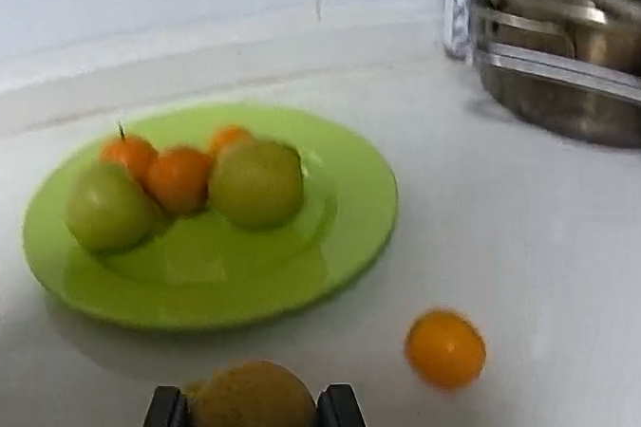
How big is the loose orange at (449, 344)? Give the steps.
Actual span ≈ 3.2 cm
Edge pixels: (418, 376), (472, 322)
Span in the image = √((472 − 418)² + (376 − 322)²) = 76 px
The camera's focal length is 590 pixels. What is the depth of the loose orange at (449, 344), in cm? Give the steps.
Depth = focal length × actual span / span in the image = 590 × 3.2 / 76 = 24.8 cm
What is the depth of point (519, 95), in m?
0.405
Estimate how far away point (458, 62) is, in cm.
51.9
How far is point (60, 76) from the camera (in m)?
0.454
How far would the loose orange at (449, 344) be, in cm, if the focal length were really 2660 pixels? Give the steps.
Depth = focal length × actual span / span in the image = 2660 × 3.2 / 76 = 112.0 cm
